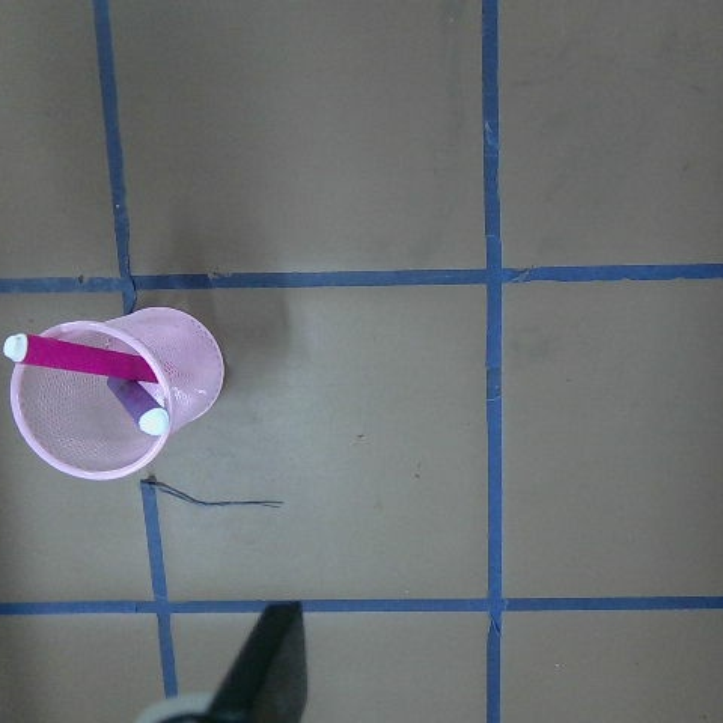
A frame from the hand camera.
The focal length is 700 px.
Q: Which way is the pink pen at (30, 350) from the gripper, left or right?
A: left
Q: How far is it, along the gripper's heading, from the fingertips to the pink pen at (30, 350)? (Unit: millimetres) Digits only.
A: 203
